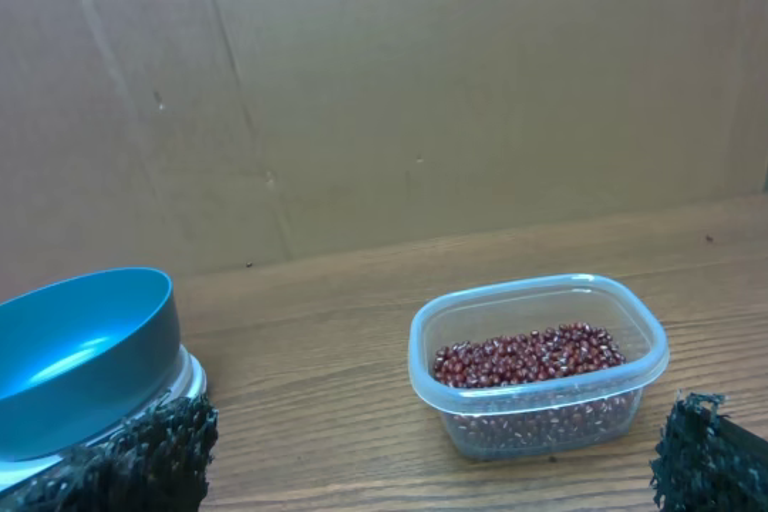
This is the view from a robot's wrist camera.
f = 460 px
Q1. Is the bowl near (x=84, y=334) left or right of the robot hand?
A1. left

Q2. What's the camera's distance to the bowl near (x=84, y=334) in cm? Leave out the unit.
A2. 39.8

